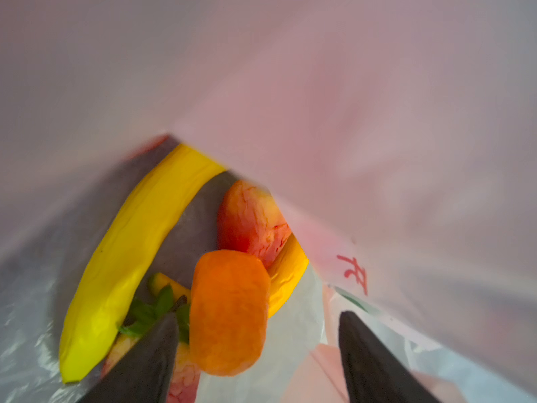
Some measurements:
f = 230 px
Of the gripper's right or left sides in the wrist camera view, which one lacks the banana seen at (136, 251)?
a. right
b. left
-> a. right
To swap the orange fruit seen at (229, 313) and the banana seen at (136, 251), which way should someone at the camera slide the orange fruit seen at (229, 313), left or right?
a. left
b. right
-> a. left
